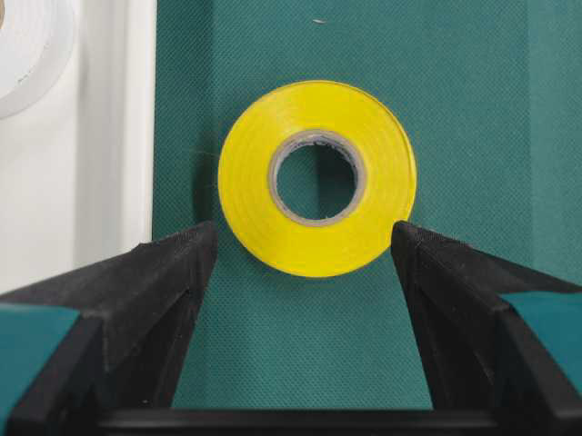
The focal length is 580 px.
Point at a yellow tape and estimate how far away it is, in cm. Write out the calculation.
Position in the image: (297, 113)
Edge pixels: (218, 178), (415, 178)
Span in the image = 415 - 218 = 197 px
Actual span ≈ 7.2 cm
Distance from the camera = focal length × actual span / span in the image = 580 × 7.2 / 197 = 21.2 cm
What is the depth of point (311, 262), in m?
0.211
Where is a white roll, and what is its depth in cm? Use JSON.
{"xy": [37, 27], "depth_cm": 21.9}
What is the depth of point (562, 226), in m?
0.229
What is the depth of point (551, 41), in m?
0.235
